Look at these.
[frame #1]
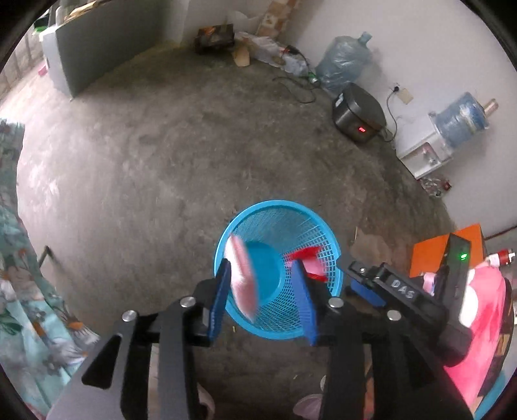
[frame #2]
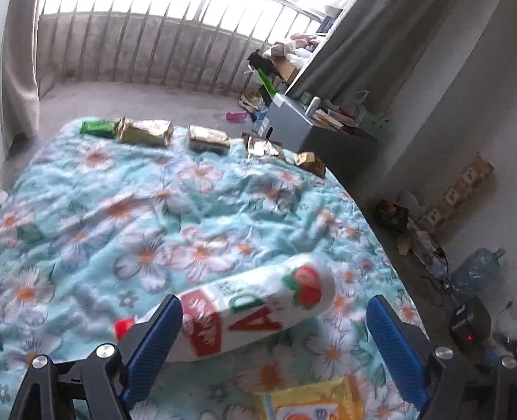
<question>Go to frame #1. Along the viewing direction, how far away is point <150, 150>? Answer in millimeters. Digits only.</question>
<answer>529</answer>
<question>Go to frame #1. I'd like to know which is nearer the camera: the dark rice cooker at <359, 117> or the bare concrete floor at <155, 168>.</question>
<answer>bare concrete floor</answer>
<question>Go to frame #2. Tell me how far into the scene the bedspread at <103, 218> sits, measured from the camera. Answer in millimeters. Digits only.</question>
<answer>243</answer>
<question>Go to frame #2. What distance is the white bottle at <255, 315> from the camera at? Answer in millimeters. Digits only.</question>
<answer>185</answer>
